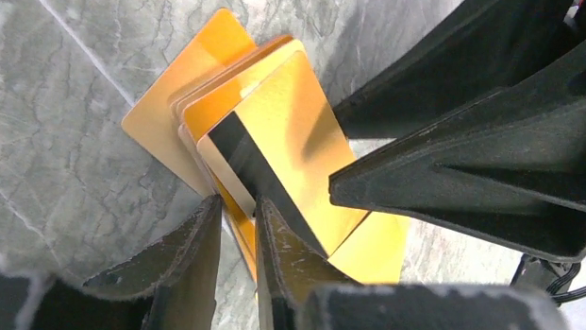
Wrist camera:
What forward distance along the tool axis separates the fingertips from the raised orange card at (279, 130)? (Unit: cm) Just the number. 2.1
Before grasping the raised orange card at (279, 130), does the gripper need to go left? No
